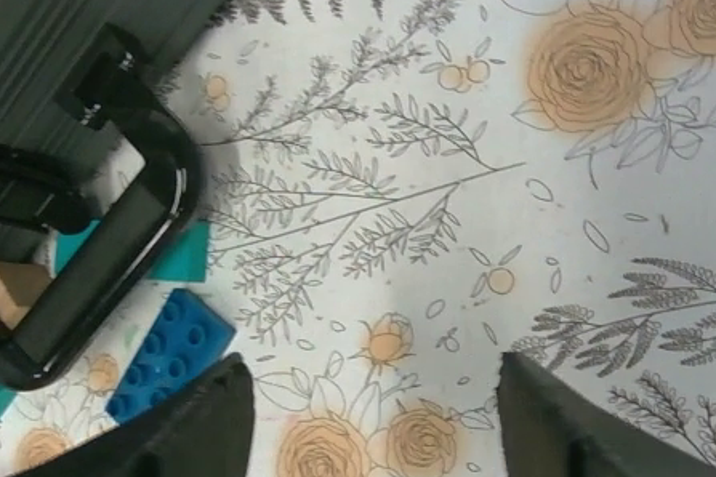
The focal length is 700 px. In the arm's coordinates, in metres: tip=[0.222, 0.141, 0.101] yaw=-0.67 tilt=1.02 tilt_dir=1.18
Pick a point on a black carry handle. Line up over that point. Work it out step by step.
Black carry handle: pixel (24, 356)
Going straight down, the gripper lands at: (496, 360)
Offset right in the image: about -0.183 m
Offset up in the image: about 0.001 m
Image right, in the arm's axes = (cos(yaw), sin(yaw)) = (cos(-0.67), sin(-0.67)) = (0.784, -0.621)
Image up, in the arm's axes = (-sin(yaw), cos(yaw)) = (0.621, 0.784)
Move = offset right * image right + offset up * image up = -0.183 * (0.784, -0.621) + 0.001 * (0.621, 0.784) = (-0.143, 0.114) m
Target = tip + move = (0.222, 0.141) + (-0.143, 0.114) = (0.079, 0.255) m
Distance to move = sqrt((-0.143)^2 + 0.114^2) = 0.183 m
Lined up before the move (within 0.02 m)? 0.183 >= 0.02, so no
